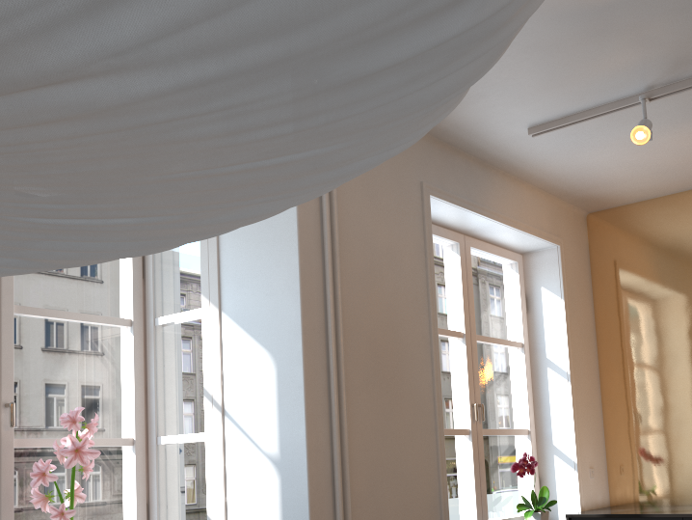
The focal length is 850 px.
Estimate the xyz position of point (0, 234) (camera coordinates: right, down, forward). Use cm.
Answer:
(-32, -2, 81)

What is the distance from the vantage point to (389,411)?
3.60 m

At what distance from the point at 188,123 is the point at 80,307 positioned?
176 feet

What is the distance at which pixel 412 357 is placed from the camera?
3.81 meters

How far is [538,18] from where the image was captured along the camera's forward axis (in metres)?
3.20

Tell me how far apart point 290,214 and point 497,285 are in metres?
52.5

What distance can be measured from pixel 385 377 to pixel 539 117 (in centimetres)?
145

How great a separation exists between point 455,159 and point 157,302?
44.7ft

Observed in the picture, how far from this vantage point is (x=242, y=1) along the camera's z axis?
50 centimetres

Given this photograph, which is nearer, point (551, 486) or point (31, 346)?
point (551, 486)

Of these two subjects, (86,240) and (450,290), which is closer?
(86,240)

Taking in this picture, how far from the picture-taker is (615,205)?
5.52 metres

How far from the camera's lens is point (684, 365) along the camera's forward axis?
5089mm

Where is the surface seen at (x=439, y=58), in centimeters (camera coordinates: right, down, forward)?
(7, -15, 67)

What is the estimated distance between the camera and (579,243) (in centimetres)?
551

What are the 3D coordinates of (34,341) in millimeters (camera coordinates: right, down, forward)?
(-18347, 4776, 50229)

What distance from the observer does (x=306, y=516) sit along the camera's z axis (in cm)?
311

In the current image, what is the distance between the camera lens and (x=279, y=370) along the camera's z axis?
10.9ft

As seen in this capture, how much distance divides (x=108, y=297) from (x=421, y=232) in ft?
166

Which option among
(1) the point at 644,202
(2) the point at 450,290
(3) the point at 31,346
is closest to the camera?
(1) the point at 644,202

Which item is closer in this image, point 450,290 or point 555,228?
point 555,228

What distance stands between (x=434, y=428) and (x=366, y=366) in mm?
549

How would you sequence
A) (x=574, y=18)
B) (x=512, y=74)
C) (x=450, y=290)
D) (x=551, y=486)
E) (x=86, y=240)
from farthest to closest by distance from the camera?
(x=450, y=290)
(x=551, y=486)
(x=512, y=74)
(x=574, y=18)
(x=86, y=240)
